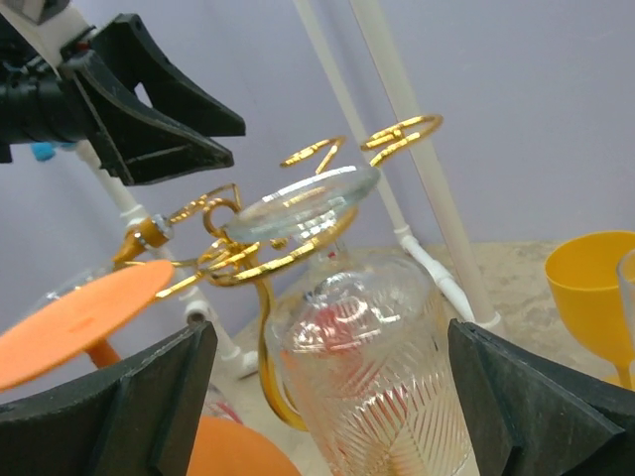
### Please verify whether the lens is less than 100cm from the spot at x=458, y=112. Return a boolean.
True

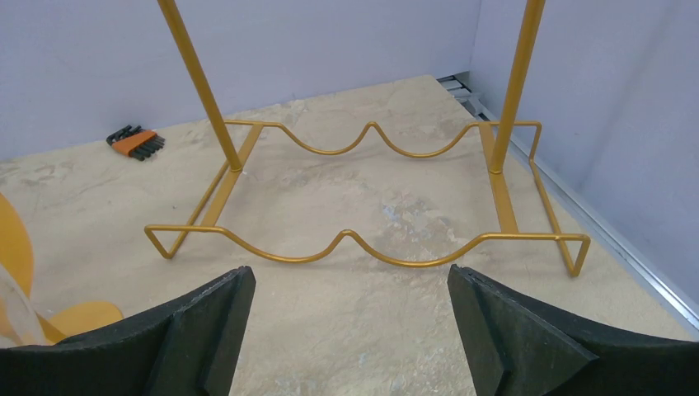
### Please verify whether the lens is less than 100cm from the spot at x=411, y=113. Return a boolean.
True

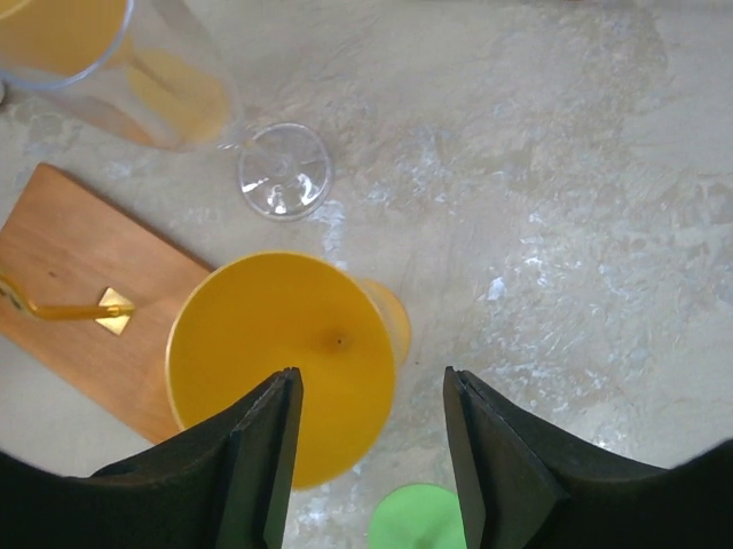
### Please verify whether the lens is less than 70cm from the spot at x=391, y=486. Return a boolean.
True

